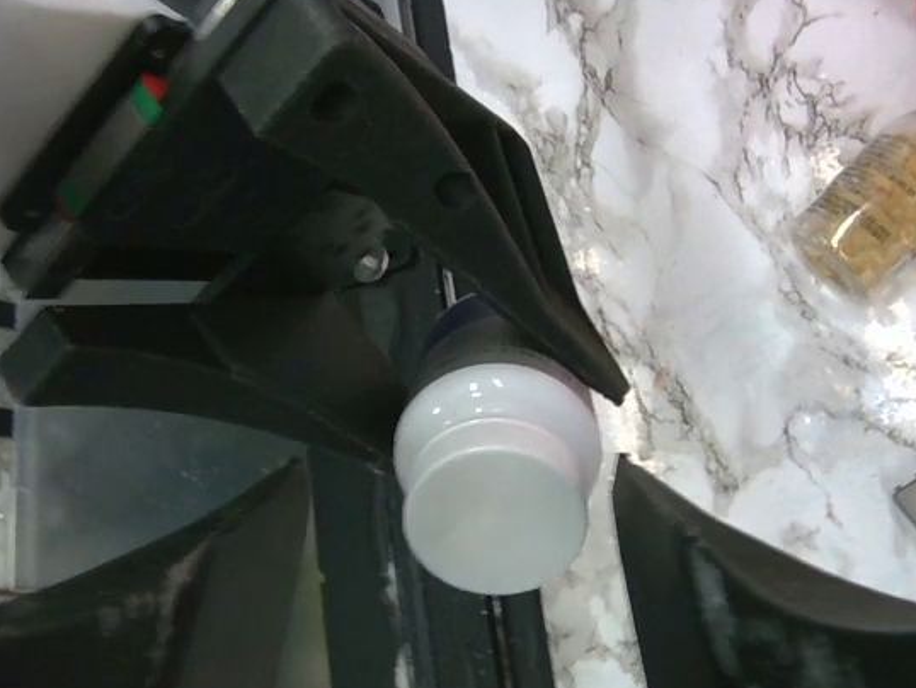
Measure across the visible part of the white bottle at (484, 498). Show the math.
Actual size ~ 5.6 cm
Edges: (452, 585), (540, 354)
Apparent size = sqrt((540 - 452)**2 + (585 - 354)**2) = 247 px
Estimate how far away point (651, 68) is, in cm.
39.6
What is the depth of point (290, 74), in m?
0.098
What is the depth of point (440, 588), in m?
0.413
